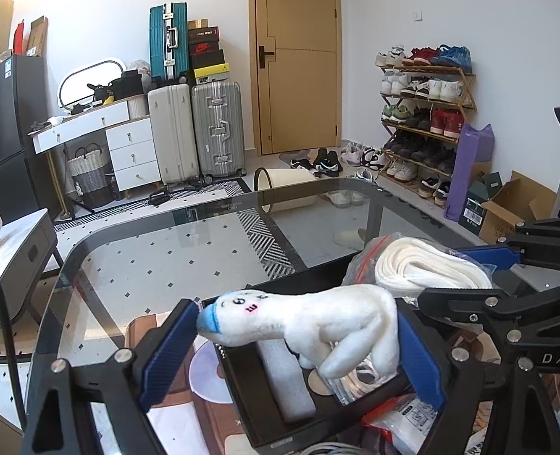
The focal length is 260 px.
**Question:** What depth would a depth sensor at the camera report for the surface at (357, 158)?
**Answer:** Around 2.01 meters.

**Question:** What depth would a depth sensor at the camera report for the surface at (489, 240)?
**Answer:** Around 1.01 meters.

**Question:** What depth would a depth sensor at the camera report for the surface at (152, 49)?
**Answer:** Around 1.28 meters.

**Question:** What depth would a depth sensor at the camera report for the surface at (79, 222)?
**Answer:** Around 1.49 meters.

